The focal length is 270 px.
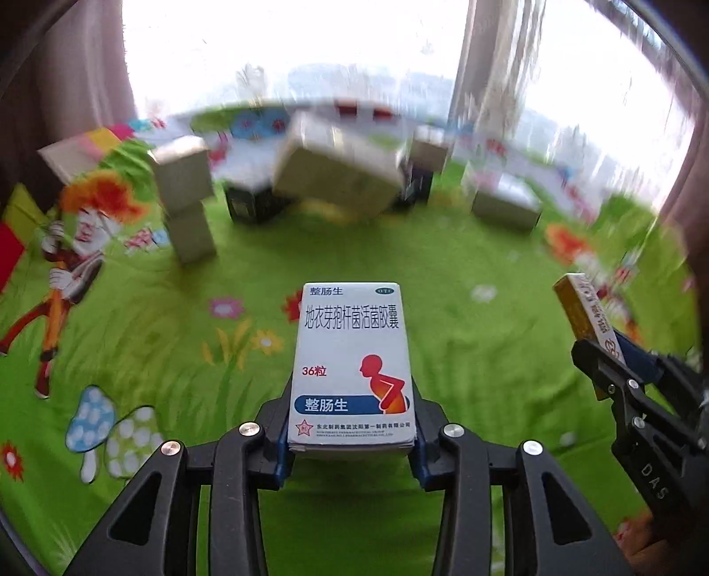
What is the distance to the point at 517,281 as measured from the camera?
0.205 metres

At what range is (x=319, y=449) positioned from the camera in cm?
7.7

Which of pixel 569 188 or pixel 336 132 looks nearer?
pixel 336 132

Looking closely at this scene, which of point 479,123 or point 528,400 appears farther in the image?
point 479,123

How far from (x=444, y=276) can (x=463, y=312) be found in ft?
0.117

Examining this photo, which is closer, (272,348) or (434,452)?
(434,452)

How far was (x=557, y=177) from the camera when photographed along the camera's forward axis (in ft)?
1.181

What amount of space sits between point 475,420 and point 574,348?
72 mm

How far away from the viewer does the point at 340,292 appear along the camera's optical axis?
10.8 centimetres

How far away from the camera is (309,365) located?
0.307ft

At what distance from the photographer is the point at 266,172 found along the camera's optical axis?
217mm

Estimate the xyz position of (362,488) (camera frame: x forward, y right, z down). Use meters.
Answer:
(0.106, 0.006, 0.086)

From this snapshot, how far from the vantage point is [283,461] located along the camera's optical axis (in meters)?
0.071

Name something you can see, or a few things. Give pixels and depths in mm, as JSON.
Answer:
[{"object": "green cartoon cloth", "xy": [443, 310], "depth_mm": 178}, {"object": "white capsule box", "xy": [352, 363], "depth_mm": 93}]

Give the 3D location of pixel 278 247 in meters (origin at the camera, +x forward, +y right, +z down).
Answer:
(0.208, -0.056, -0.045)

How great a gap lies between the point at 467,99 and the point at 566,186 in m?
0.246

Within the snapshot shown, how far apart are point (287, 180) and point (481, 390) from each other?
193 millimetres

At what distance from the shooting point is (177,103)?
333mm
